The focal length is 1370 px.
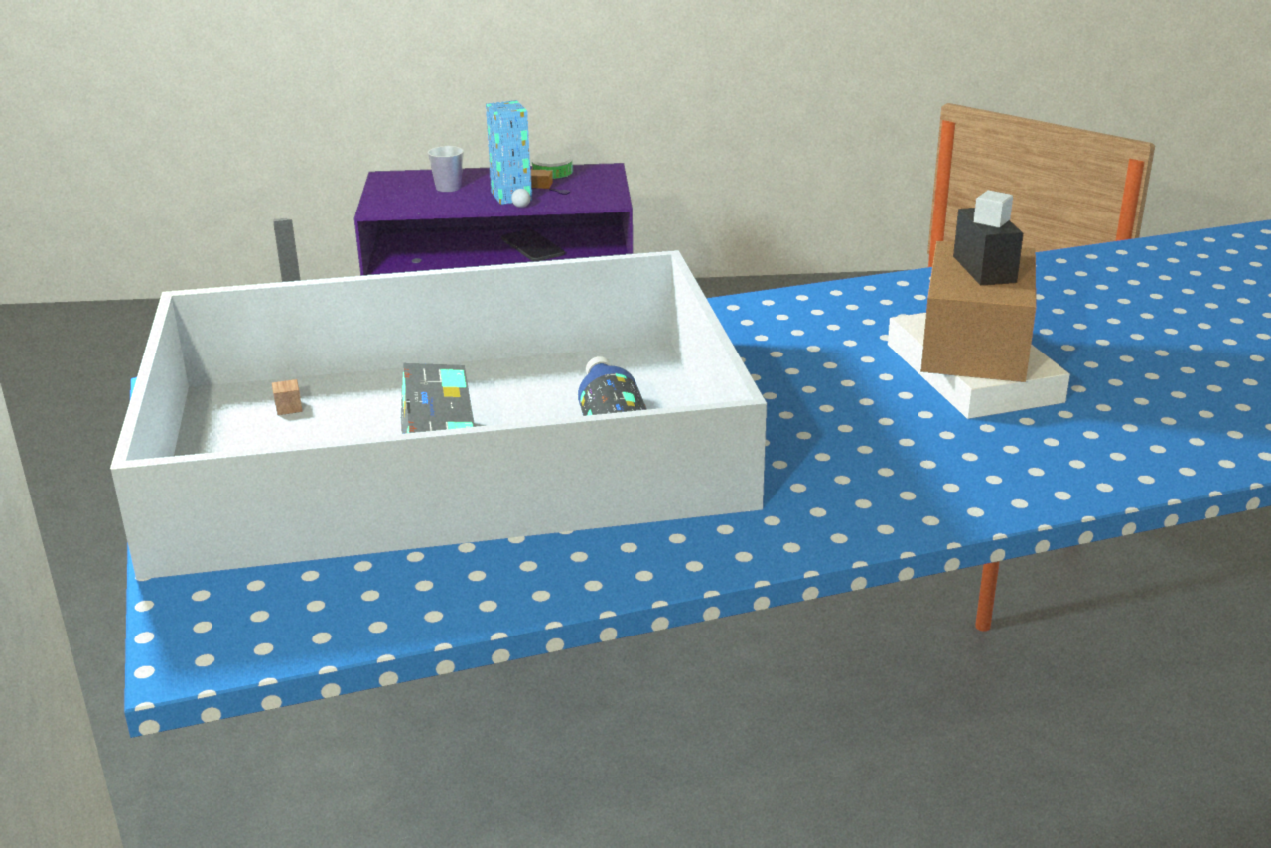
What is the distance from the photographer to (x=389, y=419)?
1.53m

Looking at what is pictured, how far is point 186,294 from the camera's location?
155.7cm

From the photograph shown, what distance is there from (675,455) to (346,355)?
50.5cm

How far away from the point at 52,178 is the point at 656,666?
2.41m

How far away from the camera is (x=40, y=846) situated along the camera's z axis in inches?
55.67

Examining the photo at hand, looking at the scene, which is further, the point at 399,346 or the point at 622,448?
the point at 399,346

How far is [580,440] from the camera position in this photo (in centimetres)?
129.1

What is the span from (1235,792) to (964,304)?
119.5 centimetres

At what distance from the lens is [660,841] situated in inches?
84.30

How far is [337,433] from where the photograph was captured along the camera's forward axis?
1508mm

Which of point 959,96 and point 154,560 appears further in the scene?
point 959,96

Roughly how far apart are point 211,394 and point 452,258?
1.30m

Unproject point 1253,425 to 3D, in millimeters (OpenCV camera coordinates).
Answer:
(678, 2, 1505)

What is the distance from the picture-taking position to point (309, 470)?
4.112 feet

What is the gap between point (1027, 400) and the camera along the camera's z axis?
60.53 inches

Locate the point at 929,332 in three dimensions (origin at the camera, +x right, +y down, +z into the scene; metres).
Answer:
(0.326, -0.102, 1.518)

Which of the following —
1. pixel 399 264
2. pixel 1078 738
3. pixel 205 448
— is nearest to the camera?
pixel 205 448

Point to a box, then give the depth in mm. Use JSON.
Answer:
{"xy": [987, 249], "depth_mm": 1505}
